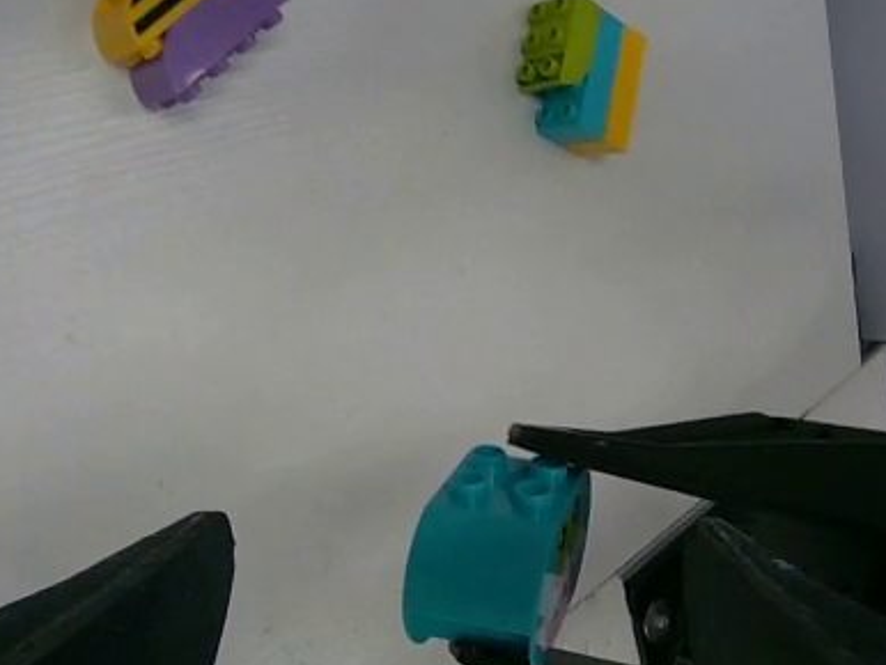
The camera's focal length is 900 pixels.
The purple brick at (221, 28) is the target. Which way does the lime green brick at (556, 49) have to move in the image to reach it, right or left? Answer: left
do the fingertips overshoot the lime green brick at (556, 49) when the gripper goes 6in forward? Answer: no
